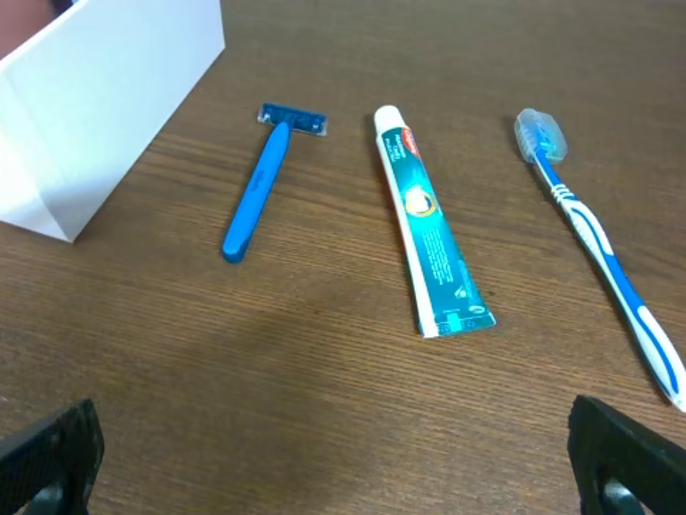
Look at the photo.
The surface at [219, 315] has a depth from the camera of 21.6 centimetres.
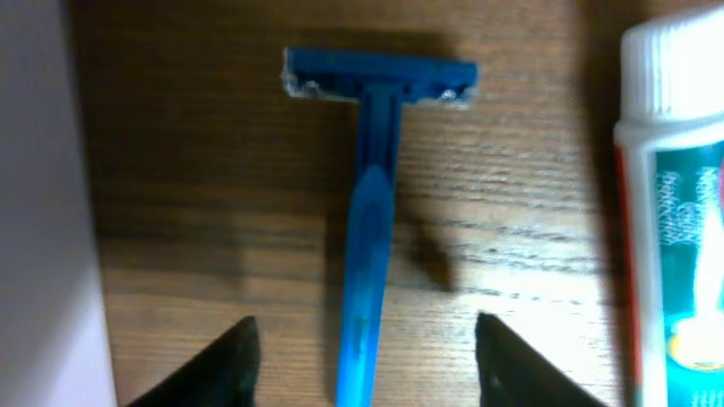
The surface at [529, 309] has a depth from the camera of 10.9 centimetres.
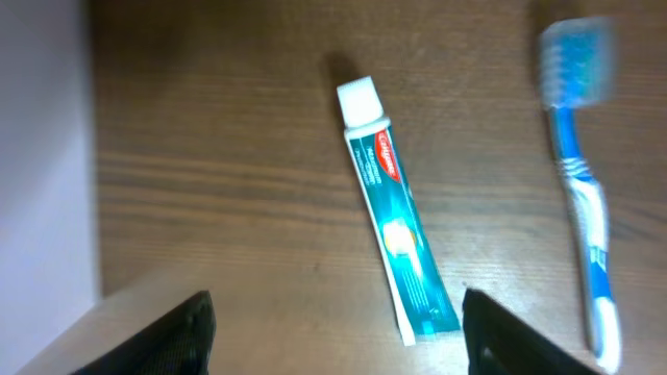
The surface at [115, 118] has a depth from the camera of 17.2 centimetres.
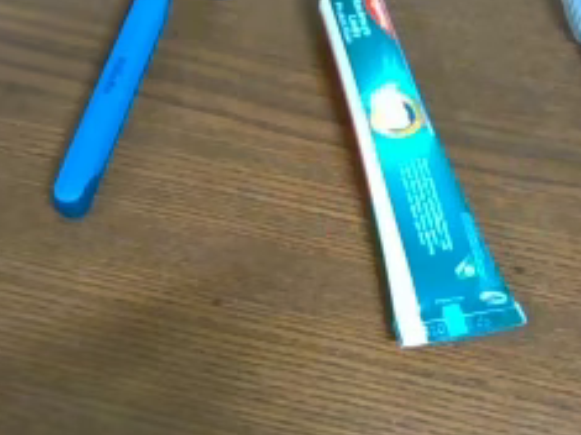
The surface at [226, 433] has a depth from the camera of 20.1 centimetres.
